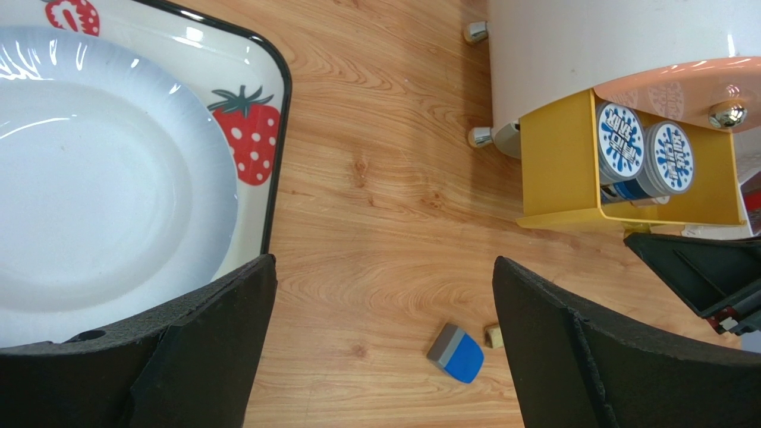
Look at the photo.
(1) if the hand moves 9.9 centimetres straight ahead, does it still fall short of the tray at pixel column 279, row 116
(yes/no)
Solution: Yes.
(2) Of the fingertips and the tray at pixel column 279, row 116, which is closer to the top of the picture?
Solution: The tray at pixel column 279, row 116.
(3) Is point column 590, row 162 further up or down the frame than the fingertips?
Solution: Up.
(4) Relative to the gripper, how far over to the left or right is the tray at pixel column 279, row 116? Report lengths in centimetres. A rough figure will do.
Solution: 9 left
